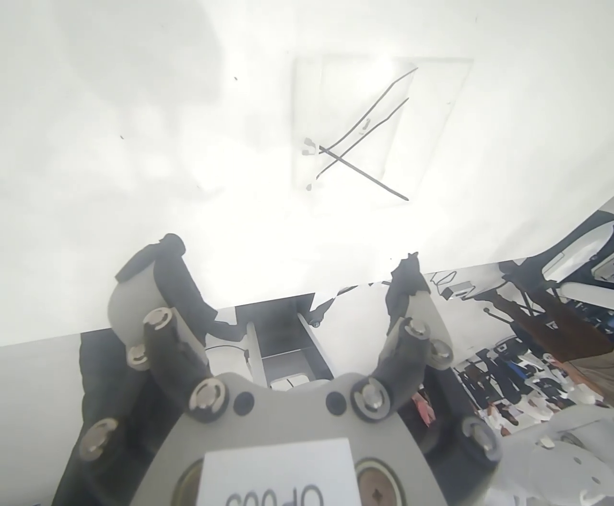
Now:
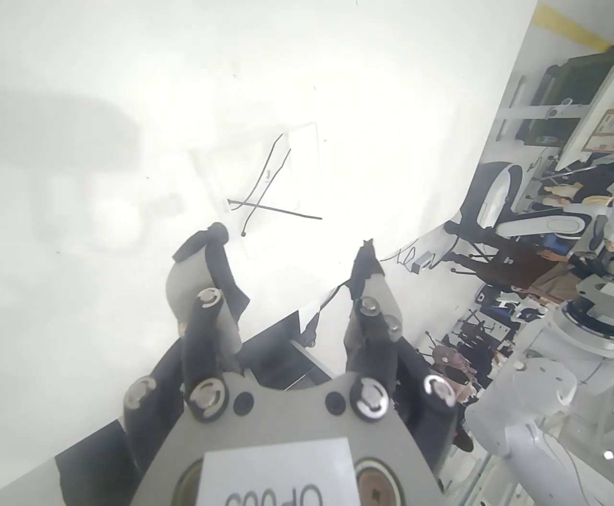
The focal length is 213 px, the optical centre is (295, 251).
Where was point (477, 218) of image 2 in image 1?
[544, 266]
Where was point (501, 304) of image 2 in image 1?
[522, 364]
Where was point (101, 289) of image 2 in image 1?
[152, 195]
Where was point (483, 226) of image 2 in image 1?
[547, 277]
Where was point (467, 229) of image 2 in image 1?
[525, 275]
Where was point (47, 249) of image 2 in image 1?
[111, 128]
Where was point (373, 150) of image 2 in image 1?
[500, 137]
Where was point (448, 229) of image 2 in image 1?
[503, 267]
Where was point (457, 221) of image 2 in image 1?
[519, 263]
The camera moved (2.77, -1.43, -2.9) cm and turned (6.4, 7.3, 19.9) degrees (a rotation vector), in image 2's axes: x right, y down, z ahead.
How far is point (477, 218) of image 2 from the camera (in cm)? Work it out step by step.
In image 1: (544, 266)
Lens distortion: small
Corrected for the turn = (544, 266) rotated by (-6.4, -7.3, -19.9) degrees = (482, 216)
Shift in x = 482 - 477 = 5 px, too small to triangulate
Depth by eye ≈ 187.6 cm
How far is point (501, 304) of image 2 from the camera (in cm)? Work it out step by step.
In image 1: (522, 364)
Lens distortion: small
Corrected for the turn = (522, 364) rotated by (-6.4, -7.3, -19.9) degrees = (504, 304)
Shift in x = 504 - 501 = 3 px, too small to triangulate
Depth by eye ≈ 427.1 cm
